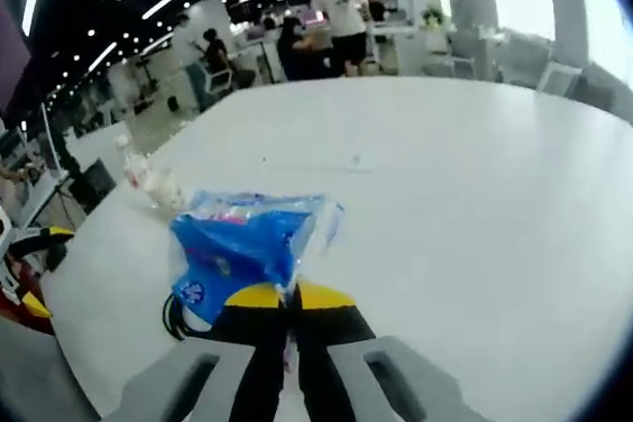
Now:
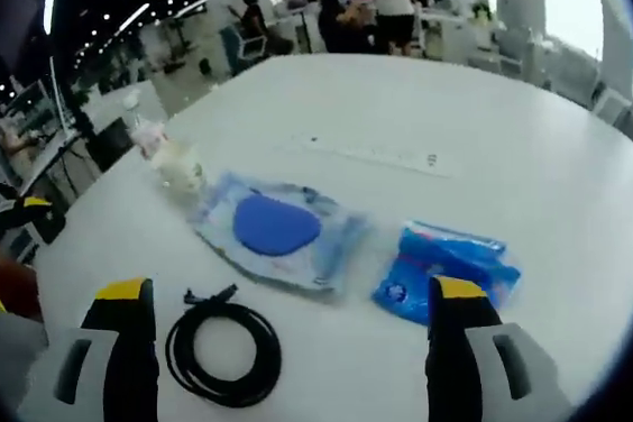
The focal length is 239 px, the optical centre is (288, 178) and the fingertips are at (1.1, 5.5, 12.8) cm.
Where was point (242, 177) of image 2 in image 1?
[213, 192]
